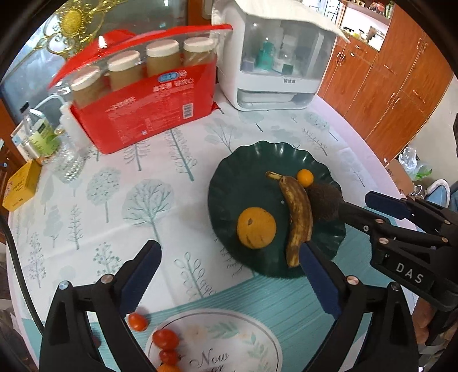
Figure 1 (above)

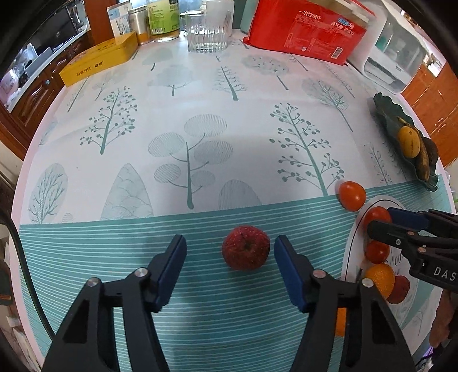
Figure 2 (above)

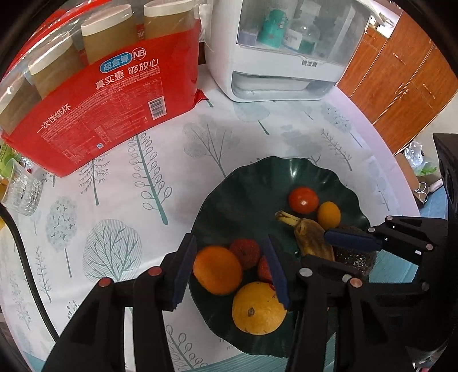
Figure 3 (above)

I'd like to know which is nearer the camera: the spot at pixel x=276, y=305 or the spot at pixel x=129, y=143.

The spot at pixel x=276, y=305.

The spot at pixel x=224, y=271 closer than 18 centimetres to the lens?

Yep.

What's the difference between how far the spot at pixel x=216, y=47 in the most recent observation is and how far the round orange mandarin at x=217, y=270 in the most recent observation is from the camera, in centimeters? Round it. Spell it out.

Six centimetres.

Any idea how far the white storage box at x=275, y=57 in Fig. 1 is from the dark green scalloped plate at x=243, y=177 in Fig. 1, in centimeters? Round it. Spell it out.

Twenty-eight centimetres.

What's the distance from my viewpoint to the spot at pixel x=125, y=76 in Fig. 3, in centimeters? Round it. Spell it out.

Thirteen centimetres.

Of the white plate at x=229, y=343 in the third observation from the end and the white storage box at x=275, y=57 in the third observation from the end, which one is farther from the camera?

The white storage box.

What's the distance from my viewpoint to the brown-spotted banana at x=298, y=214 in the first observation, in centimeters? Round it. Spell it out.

Twenty-four centimetres.

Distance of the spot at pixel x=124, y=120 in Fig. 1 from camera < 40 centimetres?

Yep.

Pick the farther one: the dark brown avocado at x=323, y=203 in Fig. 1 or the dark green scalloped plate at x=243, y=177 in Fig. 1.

The dark green scalloped plate.

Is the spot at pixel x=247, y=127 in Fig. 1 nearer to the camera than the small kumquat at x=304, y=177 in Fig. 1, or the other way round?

The small kumquat at x=304, y=177 in Fig. 1.

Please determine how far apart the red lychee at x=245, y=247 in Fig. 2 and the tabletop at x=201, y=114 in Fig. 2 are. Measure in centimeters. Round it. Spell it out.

Fifteen centimetres.

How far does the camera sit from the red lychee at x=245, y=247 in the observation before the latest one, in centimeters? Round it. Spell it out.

Eleven centimetres.

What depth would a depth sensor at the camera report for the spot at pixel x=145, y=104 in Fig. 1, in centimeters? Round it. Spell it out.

Twenty-six centimetres.

